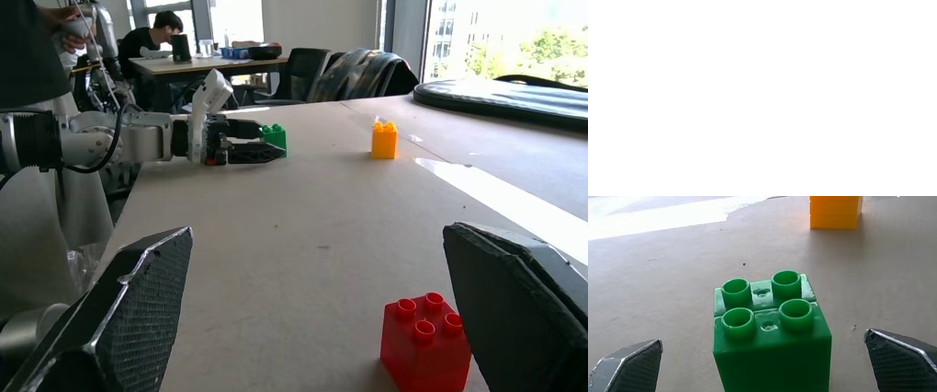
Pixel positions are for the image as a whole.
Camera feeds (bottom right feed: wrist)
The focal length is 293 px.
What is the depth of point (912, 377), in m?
0.074
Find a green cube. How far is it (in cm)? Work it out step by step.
Pixel: (772, 351)
Endpoints: (713, 355), (831, 341)
Size in the image = sqrt((831 - 713)^2 + (355 - 341)^2) = 119 px
Actual size: about 3.6 cm
Depth = focal length * actual size / size in the image = 293 * 3.6 / 119 = 8.9 cm
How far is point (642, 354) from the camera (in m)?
0.084
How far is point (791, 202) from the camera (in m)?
0.276
